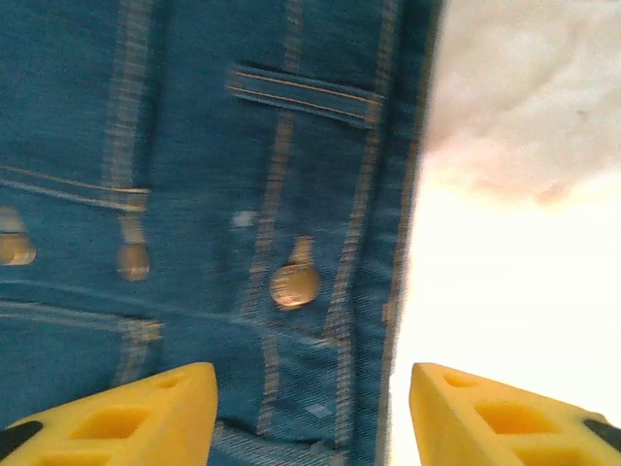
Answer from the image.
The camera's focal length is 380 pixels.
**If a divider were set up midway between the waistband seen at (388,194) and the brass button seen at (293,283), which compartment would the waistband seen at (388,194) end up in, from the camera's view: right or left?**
right

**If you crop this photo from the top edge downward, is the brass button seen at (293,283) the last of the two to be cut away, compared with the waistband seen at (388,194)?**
yes

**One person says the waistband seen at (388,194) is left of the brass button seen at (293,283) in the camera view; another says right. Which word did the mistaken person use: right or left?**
left

